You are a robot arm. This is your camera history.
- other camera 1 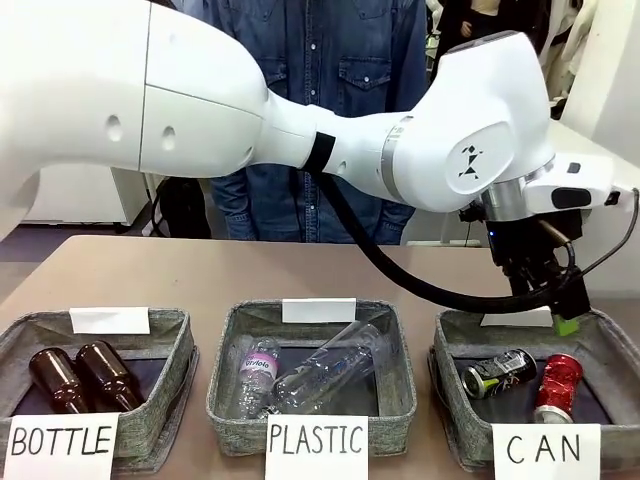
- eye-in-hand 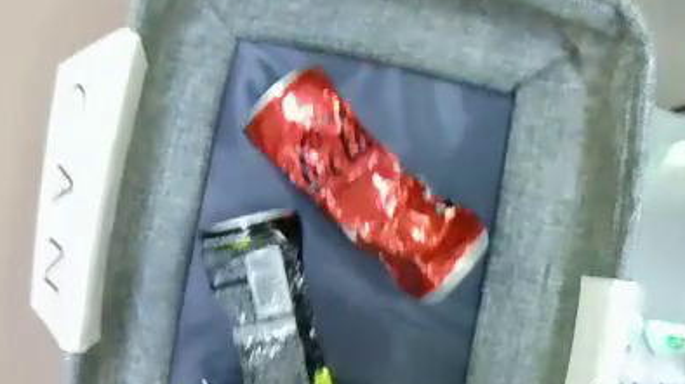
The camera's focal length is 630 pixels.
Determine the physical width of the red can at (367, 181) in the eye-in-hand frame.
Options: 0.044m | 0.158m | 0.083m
0.044m
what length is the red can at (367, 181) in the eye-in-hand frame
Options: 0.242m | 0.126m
0.126m
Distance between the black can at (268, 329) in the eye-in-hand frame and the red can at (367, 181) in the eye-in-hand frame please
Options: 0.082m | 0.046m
0.082m
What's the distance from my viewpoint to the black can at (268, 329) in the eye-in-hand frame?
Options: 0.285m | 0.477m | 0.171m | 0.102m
0.285m
